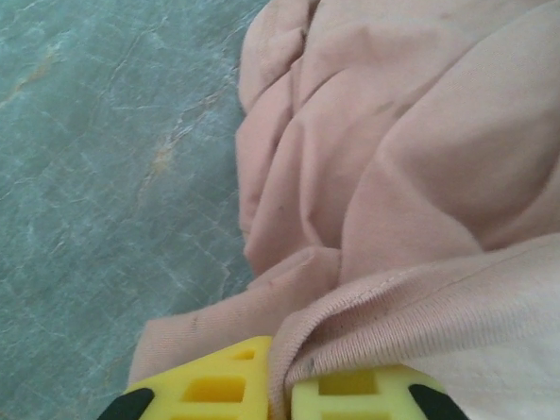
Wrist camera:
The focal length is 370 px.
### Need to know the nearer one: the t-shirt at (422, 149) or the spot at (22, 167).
The t-shirt at (422, 149)

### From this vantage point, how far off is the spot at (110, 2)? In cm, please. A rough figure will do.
24 cm

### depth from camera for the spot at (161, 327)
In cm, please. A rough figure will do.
14 cm

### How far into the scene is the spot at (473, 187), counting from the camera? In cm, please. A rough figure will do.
14 cm

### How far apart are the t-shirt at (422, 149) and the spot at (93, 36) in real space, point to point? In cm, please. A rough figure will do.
21 cm

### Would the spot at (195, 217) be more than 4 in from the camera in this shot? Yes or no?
Yes

